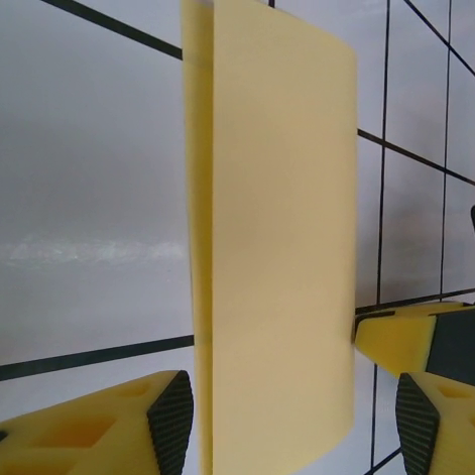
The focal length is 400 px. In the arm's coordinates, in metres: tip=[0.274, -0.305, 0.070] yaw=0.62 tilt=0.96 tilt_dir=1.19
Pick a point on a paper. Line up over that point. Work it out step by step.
Paper: pixel (280, 176)
Going straight down, the gripper lands at: (154, 345)
Offset right in the picture ≈ 0.059 m
Offset up in the picture ≈ 0.064 m
Picture right, in the arm's axes = (cos(yaw), sin(yaw)) = (cos(0.62), sin(0.62)) = (0.814, 0.581)
Picture up, in the arm's axes = (-sin(yaw), cos(yaw)) = (-0.581, 0.814)
Move = offset right × picture right + offset up × picture up = 0.059 × (0.814, 0.581) + 0.064 × (-0.581, 0.814) = (0.011, 0.086) m
Goal = tip + move = (0.274, -0.305) + (0.011, 0.086) = (0.285, -0.219) m
Length of the move = √(0.011² + 0.086²) = 0.087 m
Lined up before the move (within 0.02 m)? 0.087 ≥ 0.02, so no
